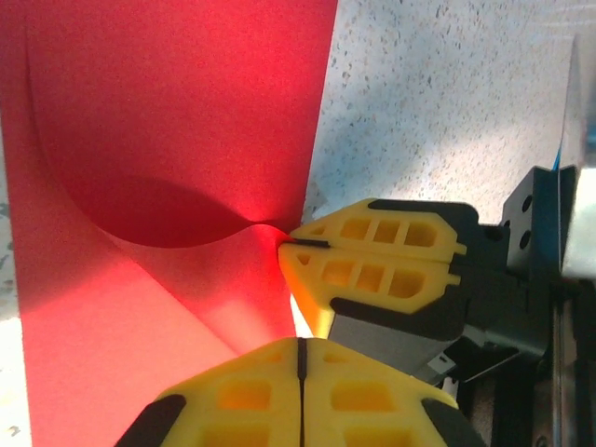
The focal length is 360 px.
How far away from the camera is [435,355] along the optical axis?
0.354 feet

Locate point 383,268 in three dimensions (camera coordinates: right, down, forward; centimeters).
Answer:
(2.8, 1.5, 12.0)

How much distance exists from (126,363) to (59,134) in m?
0.072

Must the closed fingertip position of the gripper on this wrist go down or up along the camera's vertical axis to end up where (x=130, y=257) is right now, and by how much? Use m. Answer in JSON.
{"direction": "up", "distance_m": 0.024}

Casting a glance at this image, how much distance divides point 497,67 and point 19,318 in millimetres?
297

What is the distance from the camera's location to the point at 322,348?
0.081m

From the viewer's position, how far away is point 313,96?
136 mm

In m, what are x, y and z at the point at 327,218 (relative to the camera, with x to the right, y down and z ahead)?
(0.011, -0.002, 0.142)

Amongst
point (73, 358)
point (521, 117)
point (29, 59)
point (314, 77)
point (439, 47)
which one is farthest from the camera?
point (521, 117)

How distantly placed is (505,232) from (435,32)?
0.119 m

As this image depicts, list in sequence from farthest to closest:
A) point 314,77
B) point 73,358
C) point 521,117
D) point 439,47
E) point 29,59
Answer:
point 521,117 > point 439,47 > point 314,77 > point 73,358 > point 29,59

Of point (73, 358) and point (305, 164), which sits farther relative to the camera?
point (305, 164)

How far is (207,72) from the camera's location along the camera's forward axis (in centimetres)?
10.5

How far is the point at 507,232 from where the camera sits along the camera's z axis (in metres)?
0.119

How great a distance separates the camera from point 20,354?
92 mm

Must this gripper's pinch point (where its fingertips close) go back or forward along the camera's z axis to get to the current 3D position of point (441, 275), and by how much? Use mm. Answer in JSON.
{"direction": "forward", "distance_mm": 18}

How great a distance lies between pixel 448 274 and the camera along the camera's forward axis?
0.364 feet

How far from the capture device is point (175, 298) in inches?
4.74

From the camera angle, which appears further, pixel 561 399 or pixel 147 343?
pixel 147 343

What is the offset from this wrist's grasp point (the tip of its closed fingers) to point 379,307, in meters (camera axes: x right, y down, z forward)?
(0.024, -0.008, 0.018)

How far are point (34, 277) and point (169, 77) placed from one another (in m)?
0.062

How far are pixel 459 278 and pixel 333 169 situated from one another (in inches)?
2.84

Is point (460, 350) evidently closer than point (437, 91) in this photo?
Yes

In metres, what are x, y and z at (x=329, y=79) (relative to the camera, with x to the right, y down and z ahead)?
(0.012, -0.056, 0.140)

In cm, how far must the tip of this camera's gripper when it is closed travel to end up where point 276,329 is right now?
7.0

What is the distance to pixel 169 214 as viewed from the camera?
0.110 meters
